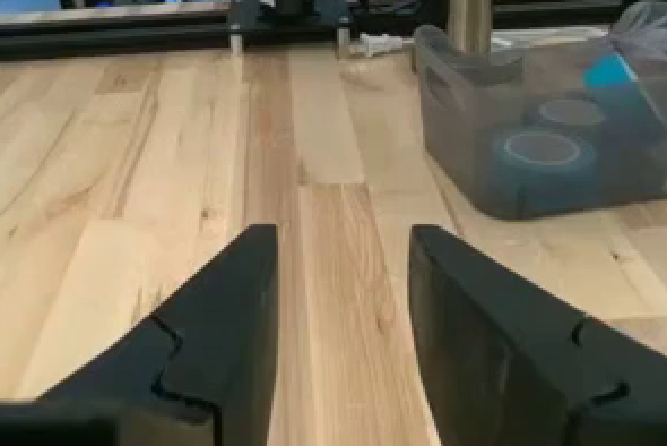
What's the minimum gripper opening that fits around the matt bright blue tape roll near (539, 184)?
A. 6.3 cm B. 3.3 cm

A

